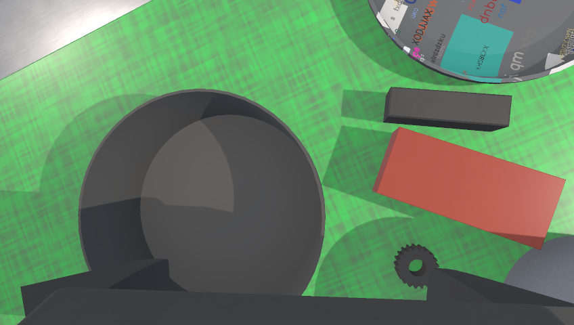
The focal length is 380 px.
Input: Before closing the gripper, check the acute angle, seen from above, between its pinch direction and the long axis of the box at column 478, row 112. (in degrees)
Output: 5
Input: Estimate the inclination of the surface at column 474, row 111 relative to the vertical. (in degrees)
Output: 90
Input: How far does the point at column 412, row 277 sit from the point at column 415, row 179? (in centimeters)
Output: 6.1
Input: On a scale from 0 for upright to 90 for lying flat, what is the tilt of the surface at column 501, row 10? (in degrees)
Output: 90
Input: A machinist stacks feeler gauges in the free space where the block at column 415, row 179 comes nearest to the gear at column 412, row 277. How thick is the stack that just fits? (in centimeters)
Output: 2.2
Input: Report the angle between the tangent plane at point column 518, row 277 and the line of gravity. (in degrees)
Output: 0
